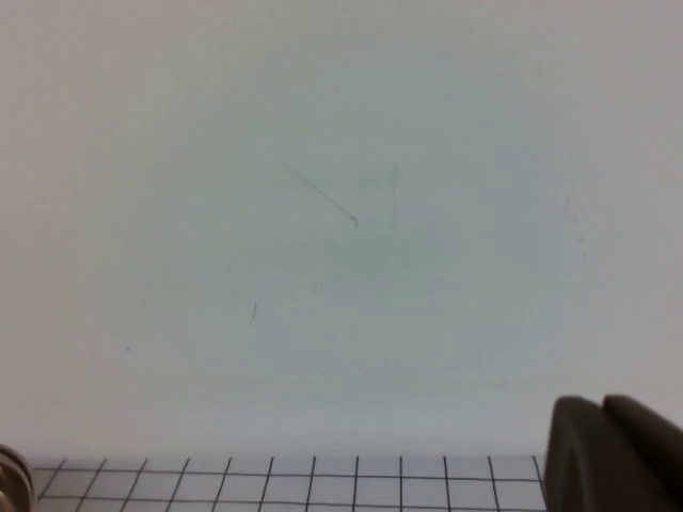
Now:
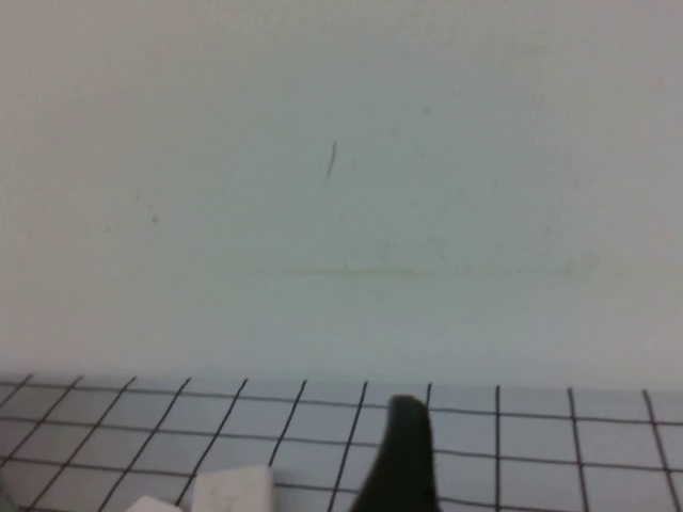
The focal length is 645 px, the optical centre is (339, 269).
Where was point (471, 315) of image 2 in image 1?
[341, 412]
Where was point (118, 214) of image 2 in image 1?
[102, 350]
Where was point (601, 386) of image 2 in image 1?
[422, 454]
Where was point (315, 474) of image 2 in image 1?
out of view
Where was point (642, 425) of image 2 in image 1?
[444, 479]
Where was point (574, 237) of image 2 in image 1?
[400, 366]
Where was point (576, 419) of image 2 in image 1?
[405, 478]
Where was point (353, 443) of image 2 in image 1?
[265, 501]
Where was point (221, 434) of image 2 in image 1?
[174, 500]
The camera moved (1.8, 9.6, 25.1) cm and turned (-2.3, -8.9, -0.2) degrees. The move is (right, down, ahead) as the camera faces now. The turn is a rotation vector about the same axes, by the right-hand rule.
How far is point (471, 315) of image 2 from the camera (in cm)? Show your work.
Match in image 1: (341, 412)
Lens distortion: small
With the camera's turn undone = (341, 412) rotated by (2.3, 8.9, 0.2) degrees = (441, 387)
Disparity in y = 387 − 315 = 72 px
Pixels from centre = 387 − 269 = 118 px
Depth = (focal length × move down − pixels from centre × move ahead) ÷ disparity = (645 × 9.6 − 118 × 25.1) ÷ 72 = (6192 − 2961.8) ÷ 72 = 3230.2 ÷ 72 = 44.9 cm
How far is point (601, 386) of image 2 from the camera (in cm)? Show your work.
Match in image 1: (422, 454)
Lens distortion: small
With the camera's turn undone = (422, 454) rotated by (2.3, 8.9, 0.2) degrees = (525, 432)
Disparity in x = 525 − 601 = -76 px
Pixels from centre = 525 − 339 = 186 px
Depth = (focal length × move right − pixels from centre × move ahead) ÷ disparity = (645 × 1.8 − 186 × 25.1) ÷ (-76) = (1161 − 4668.6) ÷ (-76) = -3507.6 ÷ (-76) = 46.2 cm
